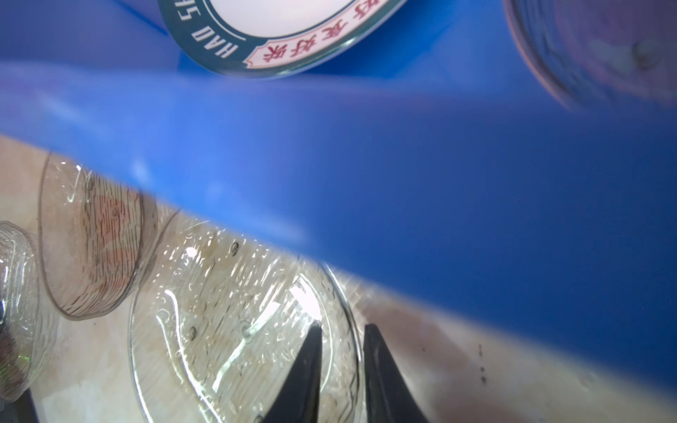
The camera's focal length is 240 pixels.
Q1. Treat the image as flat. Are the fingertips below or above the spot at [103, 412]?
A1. above

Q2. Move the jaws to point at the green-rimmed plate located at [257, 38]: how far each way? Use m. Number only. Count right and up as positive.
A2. -0.042, +0.103

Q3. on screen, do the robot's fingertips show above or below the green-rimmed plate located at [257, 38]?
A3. below

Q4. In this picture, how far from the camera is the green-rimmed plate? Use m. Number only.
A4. 0.122

